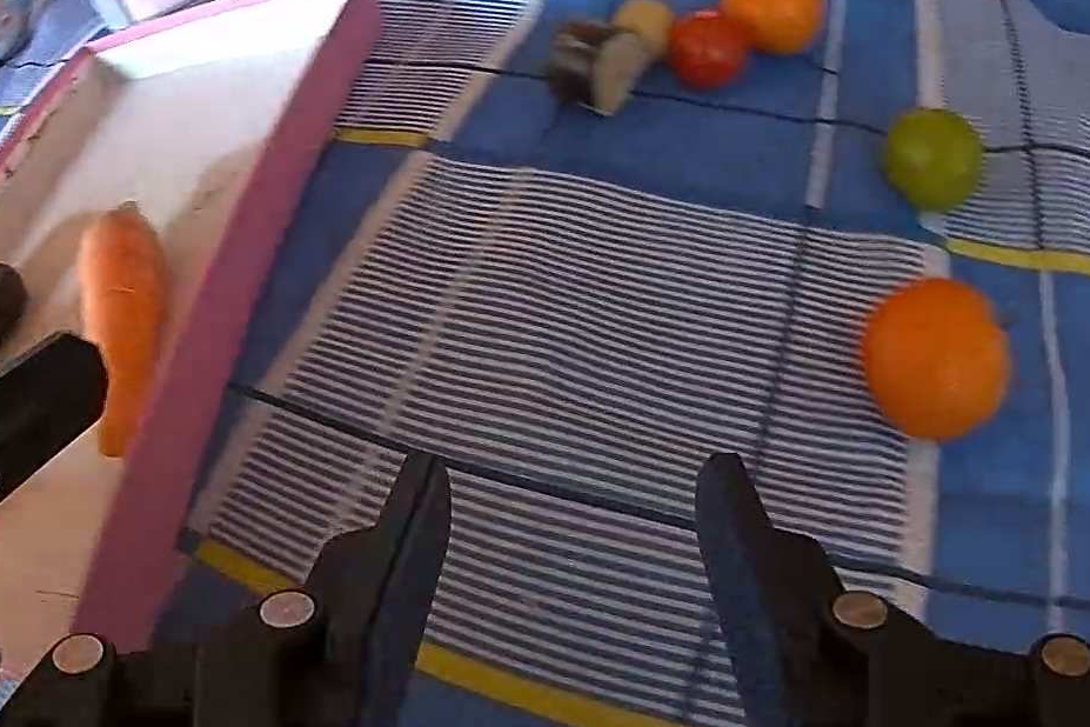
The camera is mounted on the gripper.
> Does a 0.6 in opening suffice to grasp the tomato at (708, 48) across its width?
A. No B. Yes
A
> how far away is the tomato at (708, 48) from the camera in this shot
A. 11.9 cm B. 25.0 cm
B
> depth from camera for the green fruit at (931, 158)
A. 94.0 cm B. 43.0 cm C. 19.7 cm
C
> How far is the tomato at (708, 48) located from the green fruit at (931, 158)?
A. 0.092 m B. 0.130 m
A
